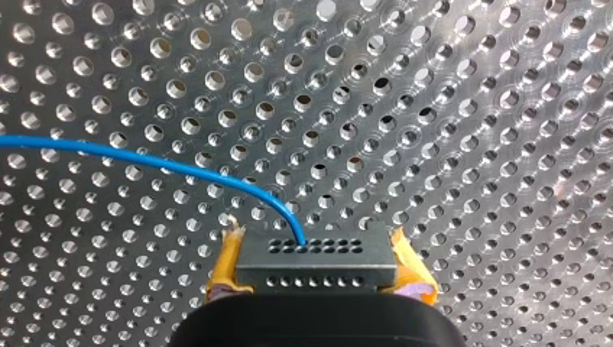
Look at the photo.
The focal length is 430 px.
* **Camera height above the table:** 21.1cm
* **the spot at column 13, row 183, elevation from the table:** 0.0cm
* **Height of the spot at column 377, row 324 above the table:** 15.7cm
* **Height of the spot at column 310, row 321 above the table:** 15.7cm
